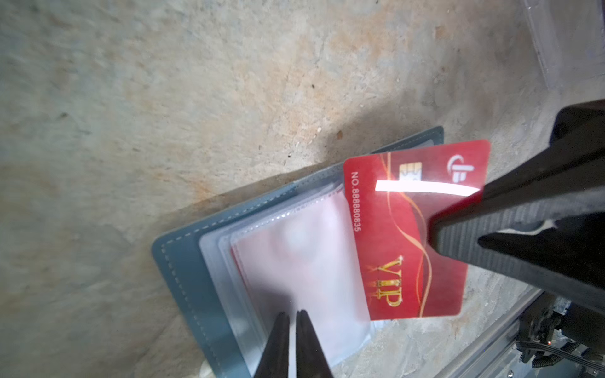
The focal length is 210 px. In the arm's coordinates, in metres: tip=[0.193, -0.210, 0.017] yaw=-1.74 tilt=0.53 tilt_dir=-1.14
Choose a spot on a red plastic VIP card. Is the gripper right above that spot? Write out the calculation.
Red plastic VIP card: pixel (402, 186)
Spot straight below the gripper: (277, 305)
Error right in the image ≈ 0.046 m
Error up in the image ≈ 0.057 m
Image right, in the arm's axes = (cos(yaw), sin(yaw)) = (cos(-1.74), sin(-1.74)) = (-0.168, -0.986)
Image up, in the arm's axes = (-sin(yaw), cos(yaw)) = (0.986, -0.168)
Move = error right * image right + error up * image up = 0.046 * (-0.168, -0.986) + 0.057 * (0.986, -0.168) = (0.048, -0.055) m
Goal = tip + move = (0.193, -0.210) + (0.048, -0.055) = (0.241, -0.265) m
Distance to move = sqrt(0.048^2 + (-0.055)^2) = 0.073 m
Lined up (within 0.02 m)? 0.073 >= 0.02, so no
